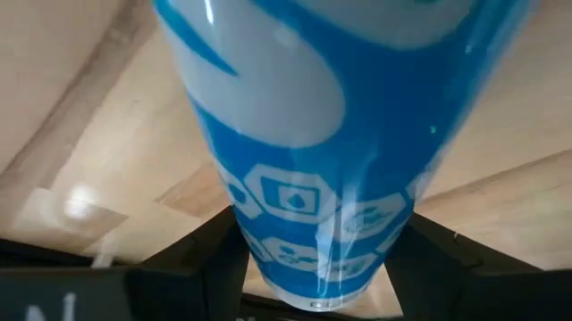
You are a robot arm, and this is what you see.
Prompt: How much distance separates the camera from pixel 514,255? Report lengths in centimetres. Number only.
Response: 23.4

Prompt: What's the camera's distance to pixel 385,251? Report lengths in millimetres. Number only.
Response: 81

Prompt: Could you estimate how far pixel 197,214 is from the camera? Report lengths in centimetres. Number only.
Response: 16.4

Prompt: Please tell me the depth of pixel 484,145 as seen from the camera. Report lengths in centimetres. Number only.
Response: 11.7

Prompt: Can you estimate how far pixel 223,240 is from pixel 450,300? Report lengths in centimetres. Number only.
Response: 5.4

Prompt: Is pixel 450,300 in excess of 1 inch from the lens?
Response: Yep.

